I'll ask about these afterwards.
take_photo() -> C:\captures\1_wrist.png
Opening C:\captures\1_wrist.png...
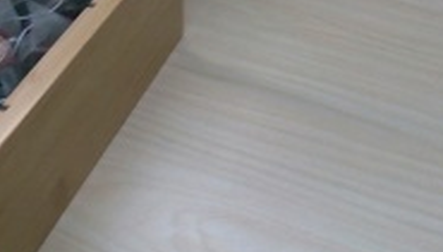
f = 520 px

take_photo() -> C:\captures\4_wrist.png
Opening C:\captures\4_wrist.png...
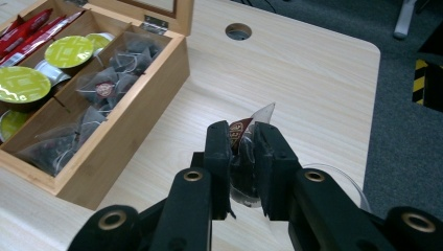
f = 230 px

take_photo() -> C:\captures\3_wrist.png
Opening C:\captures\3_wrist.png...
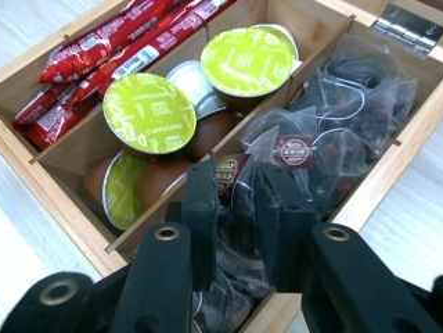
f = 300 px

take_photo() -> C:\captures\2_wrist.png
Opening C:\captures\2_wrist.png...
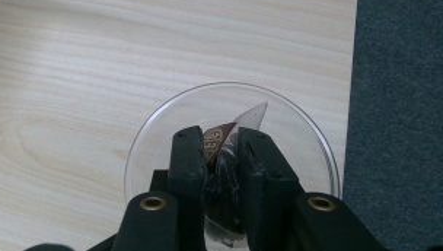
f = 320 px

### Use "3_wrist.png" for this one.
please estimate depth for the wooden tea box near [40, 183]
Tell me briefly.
Looks like 15.5 centimetres.

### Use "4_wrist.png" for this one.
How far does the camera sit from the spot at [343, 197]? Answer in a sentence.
I'd estimate 6.1 centimetres.

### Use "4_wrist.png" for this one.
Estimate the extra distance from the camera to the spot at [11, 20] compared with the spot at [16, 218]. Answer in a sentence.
It's 5.7 centimetres farther away.

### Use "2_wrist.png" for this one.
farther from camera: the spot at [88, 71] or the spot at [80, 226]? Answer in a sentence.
The spot at [88, 71], it's more distant.

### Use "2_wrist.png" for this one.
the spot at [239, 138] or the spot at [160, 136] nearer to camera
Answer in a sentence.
The spot at [239, 138] is nearer the lens.

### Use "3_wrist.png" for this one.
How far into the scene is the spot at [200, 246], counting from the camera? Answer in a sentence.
The spot at [200, 246] sits about 7.8 centimetres away.

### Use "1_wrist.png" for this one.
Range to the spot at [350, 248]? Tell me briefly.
25.2 centimetres.

